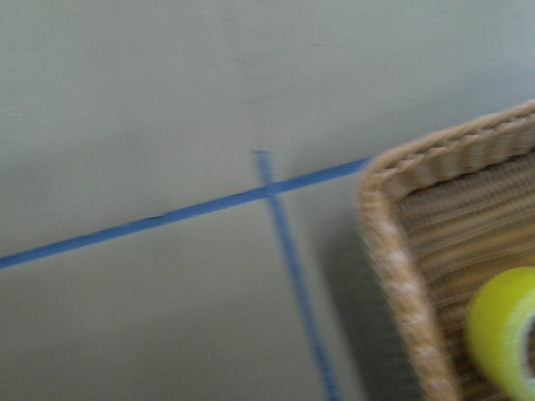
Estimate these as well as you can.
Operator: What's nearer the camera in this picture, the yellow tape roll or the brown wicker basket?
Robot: Pretty sure it's the yellow tape roll.
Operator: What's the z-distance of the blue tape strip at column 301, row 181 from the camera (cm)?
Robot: Estimated at 33.6 centimetres.
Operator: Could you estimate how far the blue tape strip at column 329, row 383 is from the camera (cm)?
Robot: Close to 32.7 centimetres.
